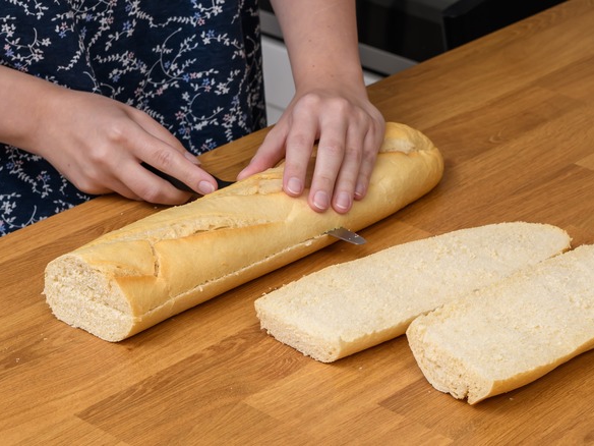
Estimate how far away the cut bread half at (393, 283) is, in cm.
132.4
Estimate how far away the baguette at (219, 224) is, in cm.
134.6
